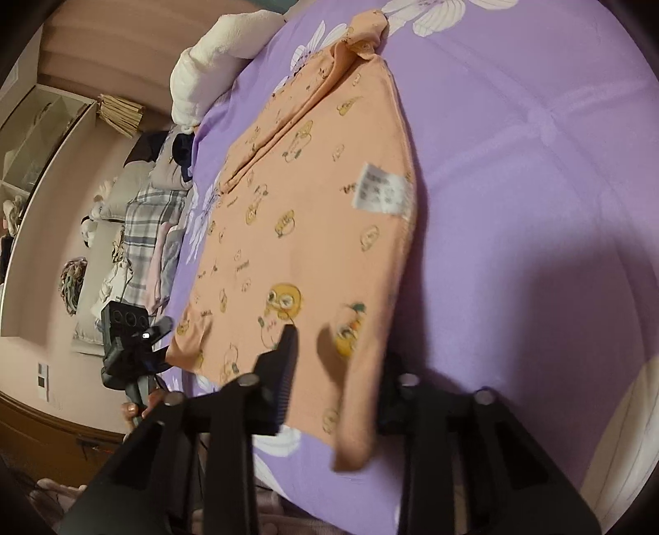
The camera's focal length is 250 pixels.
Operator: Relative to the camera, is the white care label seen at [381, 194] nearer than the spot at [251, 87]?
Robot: Yes
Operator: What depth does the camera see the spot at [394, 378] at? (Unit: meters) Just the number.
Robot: 0.079
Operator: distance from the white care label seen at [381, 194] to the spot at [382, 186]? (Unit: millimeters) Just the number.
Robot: 4
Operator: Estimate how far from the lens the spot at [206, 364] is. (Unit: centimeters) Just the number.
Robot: 23.7
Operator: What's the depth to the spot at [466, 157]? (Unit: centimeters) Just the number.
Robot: 9.1
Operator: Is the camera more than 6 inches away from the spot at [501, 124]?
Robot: No
